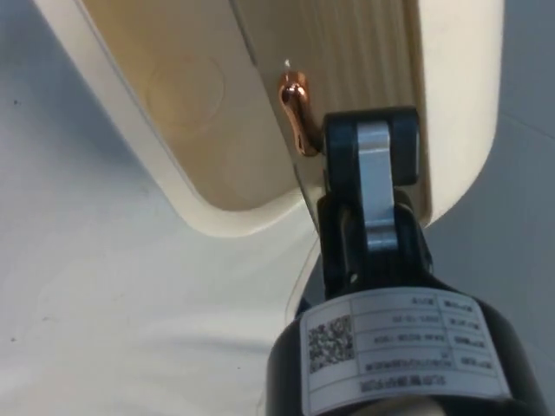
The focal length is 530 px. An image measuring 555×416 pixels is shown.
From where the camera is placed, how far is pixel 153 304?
2.001 feet

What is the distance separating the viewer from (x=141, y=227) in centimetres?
54.1

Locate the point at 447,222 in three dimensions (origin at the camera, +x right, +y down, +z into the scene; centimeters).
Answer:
(42.0, 1.2, 132.7)

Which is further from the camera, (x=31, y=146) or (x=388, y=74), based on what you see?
(x=31, y=146)

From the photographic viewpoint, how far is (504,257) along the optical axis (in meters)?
1.22

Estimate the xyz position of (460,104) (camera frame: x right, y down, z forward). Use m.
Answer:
(0.094, -0.058, 0.274)

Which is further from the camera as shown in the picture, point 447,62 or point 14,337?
point 14,337

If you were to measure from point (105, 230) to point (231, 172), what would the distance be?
0.15 metres

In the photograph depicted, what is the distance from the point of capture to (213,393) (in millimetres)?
770

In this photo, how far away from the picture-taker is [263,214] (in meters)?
0.43

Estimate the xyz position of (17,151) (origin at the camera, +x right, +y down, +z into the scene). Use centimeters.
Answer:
(-21.3, -5.4, 43.4)

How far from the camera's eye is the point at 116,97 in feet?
1.00

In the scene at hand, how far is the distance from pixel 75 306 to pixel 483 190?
98.5 centimetres

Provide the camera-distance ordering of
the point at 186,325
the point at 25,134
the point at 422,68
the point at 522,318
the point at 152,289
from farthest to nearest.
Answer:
1. the point at 522,318
2. the point at 186,325
3. the point at 152,289
4. the point at 25,134
5. the point at 422,68

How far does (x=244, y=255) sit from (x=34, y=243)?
0.24 meters

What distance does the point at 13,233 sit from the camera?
47.2cm

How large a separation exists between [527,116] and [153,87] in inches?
36.75

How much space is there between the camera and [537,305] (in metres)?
1.17

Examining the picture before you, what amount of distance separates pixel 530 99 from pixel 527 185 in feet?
0.60

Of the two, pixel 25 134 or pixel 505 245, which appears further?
pixel 505 245

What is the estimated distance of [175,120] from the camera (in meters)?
0.49

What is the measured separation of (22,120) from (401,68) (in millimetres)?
316

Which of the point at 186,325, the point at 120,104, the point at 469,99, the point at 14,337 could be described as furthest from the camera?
the point at 186,325
